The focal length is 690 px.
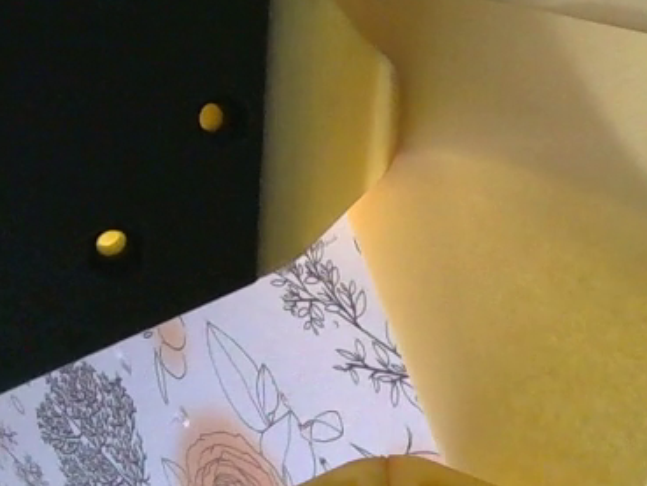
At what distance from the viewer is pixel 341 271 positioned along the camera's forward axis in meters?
0.123

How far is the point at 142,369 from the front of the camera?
17.3 centimetres

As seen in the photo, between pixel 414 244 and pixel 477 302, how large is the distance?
0.014 m

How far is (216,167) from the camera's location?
0.241 ft

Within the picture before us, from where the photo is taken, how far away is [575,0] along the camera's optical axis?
86 mm

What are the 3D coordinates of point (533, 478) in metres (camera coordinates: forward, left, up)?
(0.103, -0.032, -0.036)

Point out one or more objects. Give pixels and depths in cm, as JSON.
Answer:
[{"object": "paper", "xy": [568, 302], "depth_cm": 9.4}]

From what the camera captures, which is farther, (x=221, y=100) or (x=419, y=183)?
(x=419, y=183)

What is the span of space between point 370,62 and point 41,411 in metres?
0.172

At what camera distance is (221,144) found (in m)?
0.074

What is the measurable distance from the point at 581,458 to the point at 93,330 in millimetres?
70

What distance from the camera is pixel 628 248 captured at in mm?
87

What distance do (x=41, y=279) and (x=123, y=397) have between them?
0.403ft

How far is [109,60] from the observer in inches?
2.59

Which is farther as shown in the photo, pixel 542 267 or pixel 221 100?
pixel 542 267

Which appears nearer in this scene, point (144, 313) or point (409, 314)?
point (144, 313)

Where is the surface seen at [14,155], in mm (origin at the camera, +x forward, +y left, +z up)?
(64, 28, 8)

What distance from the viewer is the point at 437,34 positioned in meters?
0.100
